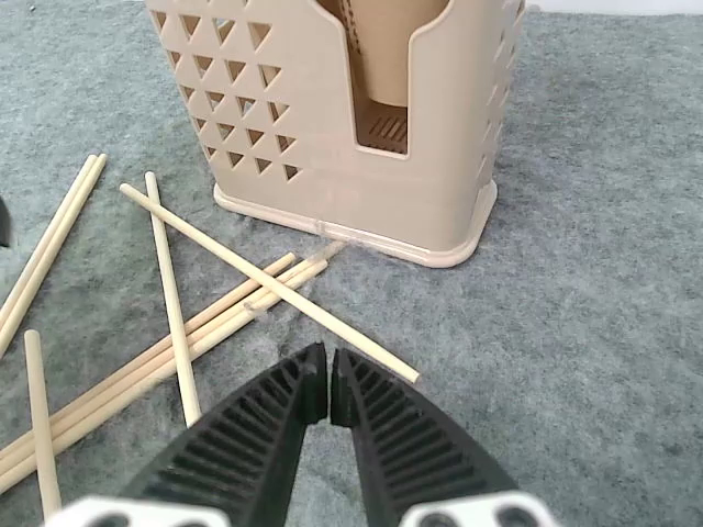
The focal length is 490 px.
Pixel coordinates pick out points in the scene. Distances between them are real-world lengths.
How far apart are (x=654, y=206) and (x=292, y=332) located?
186 mm

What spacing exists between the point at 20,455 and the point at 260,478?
16.0cm

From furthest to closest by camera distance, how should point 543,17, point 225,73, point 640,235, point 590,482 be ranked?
point 543,17
point 640,235
point 225,73
point 590,482

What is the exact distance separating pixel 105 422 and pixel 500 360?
6.33 inches

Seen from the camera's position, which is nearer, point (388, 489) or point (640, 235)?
point (388, 489)

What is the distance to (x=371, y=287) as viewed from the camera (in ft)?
0.754

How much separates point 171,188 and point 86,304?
3.16 inches

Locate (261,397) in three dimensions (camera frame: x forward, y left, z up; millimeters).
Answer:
(106, 22, -29)

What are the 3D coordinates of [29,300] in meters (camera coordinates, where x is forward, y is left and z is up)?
(0.239, 0.161, -0.017)

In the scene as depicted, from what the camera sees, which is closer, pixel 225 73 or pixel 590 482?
pixel 590 482

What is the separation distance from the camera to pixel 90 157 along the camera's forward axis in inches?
11.84

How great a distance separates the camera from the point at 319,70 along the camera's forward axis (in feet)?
0.589

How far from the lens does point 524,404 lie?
0.192 meters

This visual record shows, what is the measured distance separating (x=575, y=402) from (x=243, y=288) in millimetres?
149

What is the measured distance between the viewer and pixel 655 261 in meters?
0.226

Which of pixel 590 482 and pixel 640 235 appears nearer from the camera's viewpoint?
pixel 590 482

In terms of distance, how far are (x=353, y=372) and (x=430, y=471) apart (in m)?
0.035

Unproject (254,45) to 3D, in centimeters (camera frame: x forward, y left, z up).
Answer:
(18.4, 4.1, 8.1)

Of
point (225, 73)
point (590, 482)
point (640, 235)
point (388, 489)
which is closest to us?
point (388, 489)

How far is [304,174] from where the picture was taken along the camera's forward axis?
0.226m

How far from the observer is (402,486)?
8.3 centimetres

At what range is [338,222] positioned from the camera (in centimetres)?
24.4

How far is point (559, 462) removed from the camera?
17.8cm
